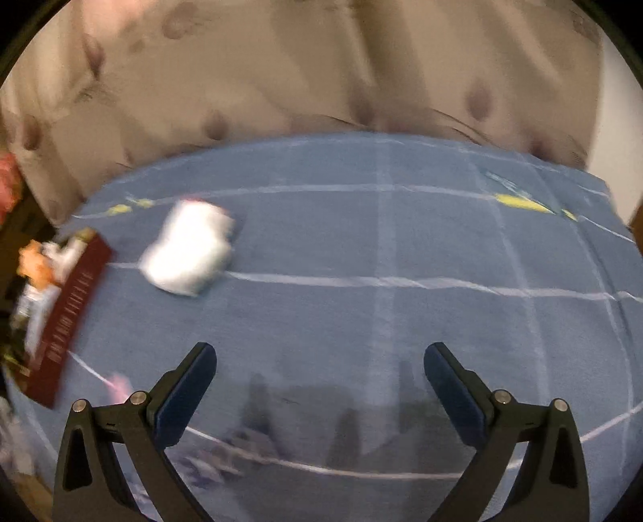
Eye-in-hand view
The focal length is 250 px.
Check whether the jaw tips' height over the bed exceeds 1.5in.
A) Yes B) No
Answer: B
